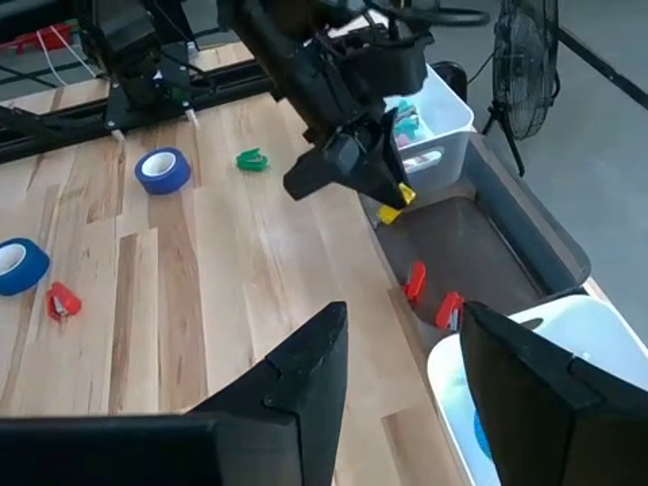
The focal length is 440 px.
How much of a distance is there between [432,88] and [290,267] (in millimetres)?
262

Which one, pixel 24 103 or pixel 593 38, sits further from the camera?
pixel 593 38

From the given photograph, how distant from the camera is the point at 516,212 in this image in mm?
381

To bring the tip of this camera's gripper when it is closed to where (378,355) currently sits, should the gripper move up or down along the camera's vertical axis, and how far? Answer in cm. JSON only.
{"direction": "down", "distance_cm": 8.0}

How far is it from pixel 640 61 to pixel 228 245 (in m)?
2.400

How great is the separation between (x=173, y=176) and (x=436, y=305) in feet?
1.176

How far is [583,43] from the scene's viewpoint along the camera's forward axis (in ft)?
7.016

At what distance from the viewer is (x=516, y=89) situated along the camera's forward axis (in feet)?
5.148

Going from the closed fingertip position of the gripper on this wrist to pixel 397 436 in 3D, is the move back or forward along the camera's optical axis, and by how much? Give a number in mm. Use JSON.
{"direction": "forward", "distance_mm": 224}

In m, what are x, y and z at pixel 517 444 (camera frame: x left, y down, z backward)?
(-0.033, 0.035, -0.072)

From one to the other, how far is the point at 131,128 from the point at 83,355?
35.8 centimetres

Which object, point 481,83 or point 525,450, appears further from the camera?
point 481,83

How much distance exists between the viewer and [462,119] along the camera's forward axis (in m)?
0.441

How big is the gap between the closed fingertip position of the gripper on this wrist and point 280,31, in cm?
26.2

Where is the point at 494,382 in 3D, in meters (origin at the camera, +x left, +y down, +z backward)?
(-0.033, 0.027, -0.080)

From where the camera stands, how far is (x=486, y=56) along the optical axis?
7.228 ft

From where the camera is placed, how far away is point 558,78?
1.961 metres

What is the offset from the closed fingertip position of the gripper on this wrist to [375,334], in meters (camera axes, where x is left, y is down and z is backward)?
(-0.026, 0.063, -0.282)

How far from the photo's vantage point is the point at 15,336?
463 mm

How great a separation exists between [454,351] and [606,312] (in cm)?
10.8

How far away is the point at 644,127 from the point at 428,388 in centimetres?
195.3

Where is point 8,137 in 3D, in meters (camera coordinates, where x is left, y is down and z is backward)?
(0.459, -0.155, -0.679)

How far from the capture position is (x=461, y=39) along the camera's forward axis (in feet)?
7.717

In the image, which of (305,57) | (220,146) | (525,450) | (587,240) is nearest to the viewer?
(525,450)

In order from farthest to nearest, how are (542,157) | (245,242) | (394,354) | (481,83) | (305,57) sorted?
1. (481,83)
2. (542,157)
3. (245,242)
4. (394,354)
5. (305,57)

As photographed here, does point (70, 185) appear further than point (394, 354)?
Yes

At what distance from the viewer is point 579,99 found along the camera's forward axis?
187.6cm
